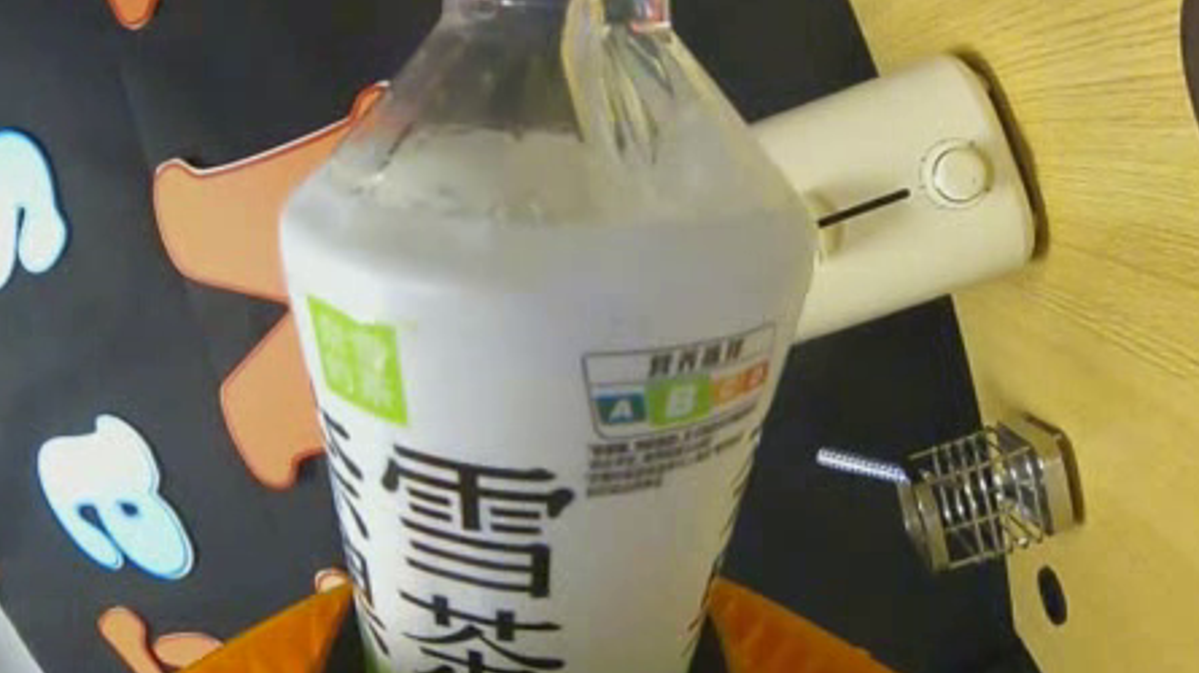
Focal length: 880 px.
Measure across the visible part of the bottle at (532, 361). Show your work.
Physical span ≈ 5.1 cm
Edge pixels: (315, 398), (802, 317)
Span in pixels = √((802 − 315)² + (398 − 317)²) = 494 px
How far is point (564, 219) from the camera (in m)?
0.076
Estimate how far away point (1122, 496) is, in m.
0.382
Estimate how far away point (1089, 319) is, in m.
0.386
